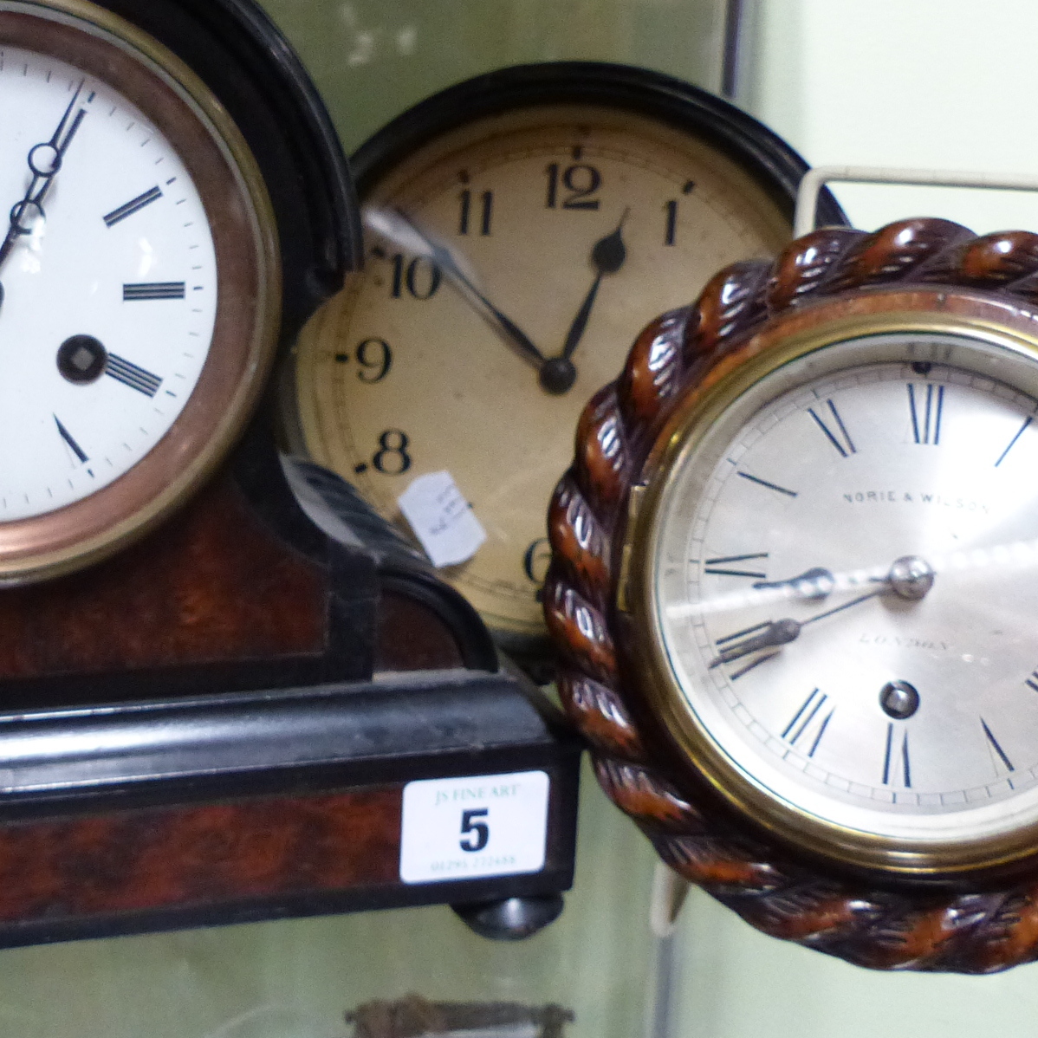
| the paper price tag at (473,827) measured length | 3 cm. |
